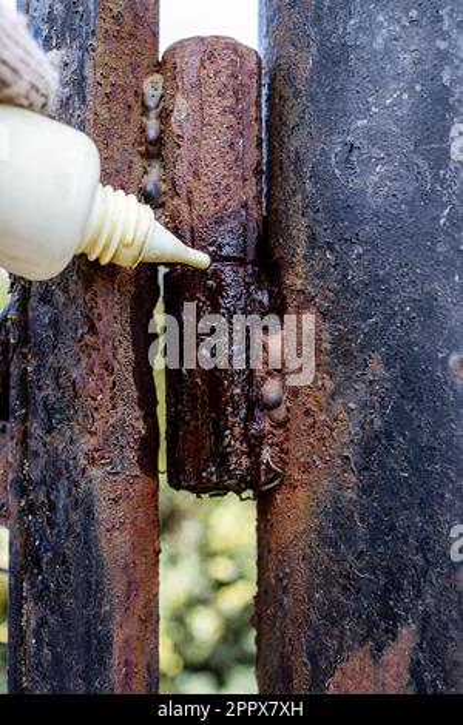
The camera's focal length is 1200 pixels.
Edge to edge, the yellow nozzle spans 17mm.
The straight-line distance between the nozzle tip @ (173, 250) and the yellow nozzle @ (133, 235) is 15mm.
Based on the photo, the length of the nozzle tip is estimated at 17mm.
The real-world length of the yellow nozzle comes to approximately 33mm.
